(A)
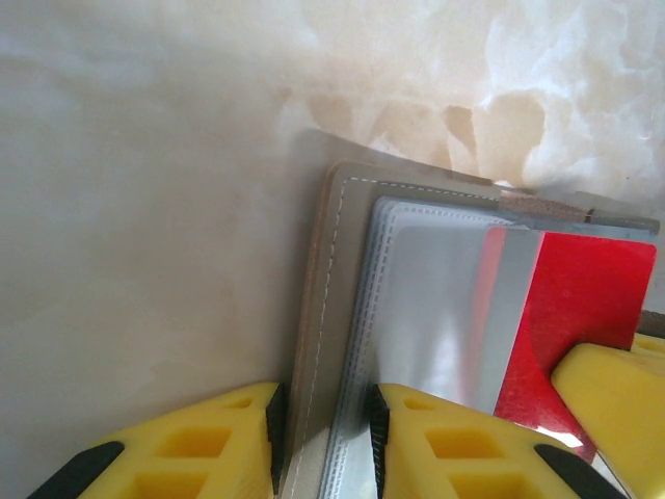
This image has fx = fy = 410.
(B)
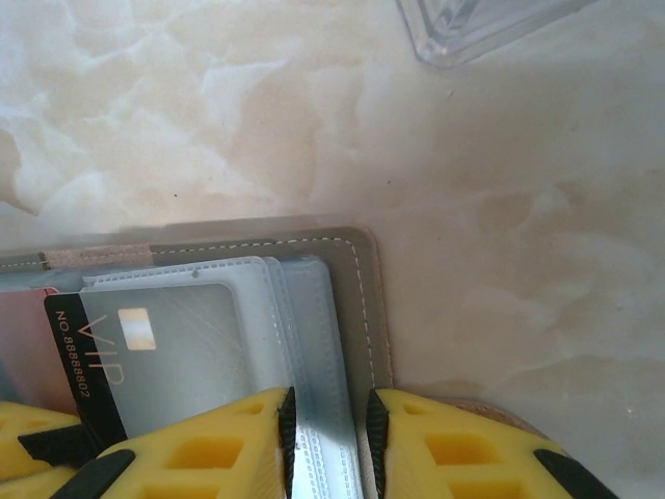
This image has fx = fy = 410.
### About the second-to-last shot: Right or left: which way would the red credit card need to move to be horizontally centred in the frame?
Left.

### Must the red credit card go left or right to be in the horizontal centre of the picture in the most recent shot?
Right.

